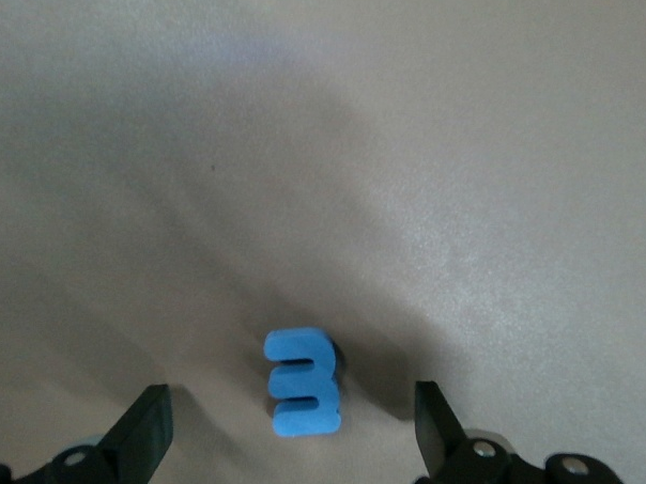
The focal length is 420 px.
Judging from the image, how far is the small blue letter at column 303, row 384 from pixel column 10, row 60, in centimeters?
14.9
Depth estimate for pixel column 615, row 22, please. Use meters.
0.136
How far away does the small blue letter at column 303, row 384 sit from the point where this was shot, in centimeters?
14.4
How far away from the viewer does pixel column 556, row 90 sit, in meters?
0.139
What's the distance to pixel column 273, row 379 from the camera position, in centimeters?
14.4
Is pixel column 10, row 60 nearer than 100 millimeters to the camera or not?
no
